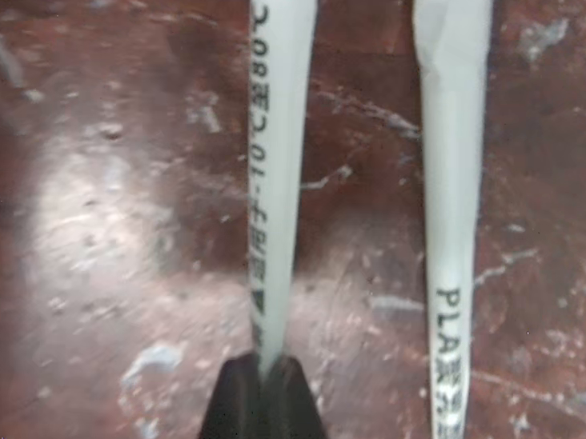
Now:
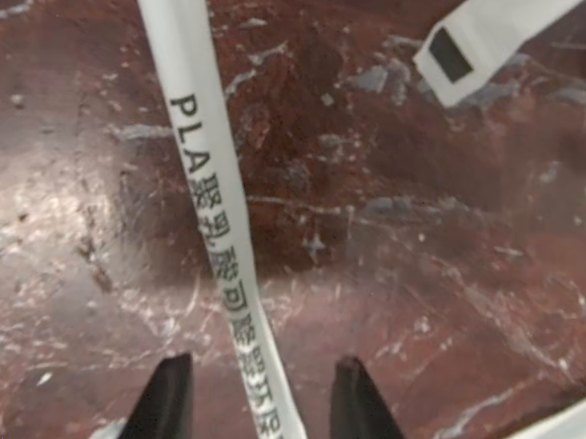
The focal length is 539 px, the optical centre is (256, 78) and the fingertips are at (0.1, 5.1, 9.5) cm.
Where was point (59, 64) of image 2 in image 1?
[335, 236]
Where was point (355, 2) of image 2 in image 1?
out of view
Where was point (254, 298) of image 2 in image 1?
out of view
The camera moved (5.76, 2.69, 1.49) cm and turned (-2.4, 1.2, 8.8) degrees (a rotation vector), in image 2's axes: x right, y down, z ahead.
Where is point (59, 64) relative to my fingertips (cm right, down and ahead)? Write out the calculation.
Same point in image 1: (335, 236)
Lens distortion: small
Without the rotation = (335, 236) rotated by (2.4, -1.2, -8.8) degrees = (344, 199)
Disparity in x = 344 - 59 = 285 px
Pixels from centre = 344 - 256 = 88 px
Depth = (focal length * move right - pixels from centre * move ahead) / disparity = (539 * 5.76 - 88 * 1.49) / 285 = (3104.64 - 131.12) / 285 = 2973.52 / 285 = 10.4 cm
Right of the camera = (x - centre x) * depth / focal length = (59 - 256) * 10.4 / 539 = -3.8 cm
Down from the camera = (y - centre y) * depth / focal length = (64 - 78) * 10.4 / 539 = -0.3 cm
From the fingertips = (right, down, depth) - fingertips = (-3.8, -0.3, 10.4) - (0.1, 5.1, 9.5) = (-3.9, -5.4, 0.9) cm
Between the fingers? no
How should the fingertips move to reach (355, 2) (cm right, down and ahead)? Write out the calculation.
Same point in image 1: out of view, so can't triangulate
Depth by eye ~ 10.4 cm
Right of the camera = (x - centre x) * depth / focal length = (355 - 256) * 10.4 / 539 = 1.9 cm
Down from the camera = (y - centre y) * depth / focal length = (2 - 78) * 10.4 / 539 = -1.5 cm
From the fingertips = (right, down, depth) - fingertips = (1.9, -1.5, 10.4) - (0.1, 5.1, 9.5) = (1.8, -6.6, 0.9) cm
Between the fingers? no
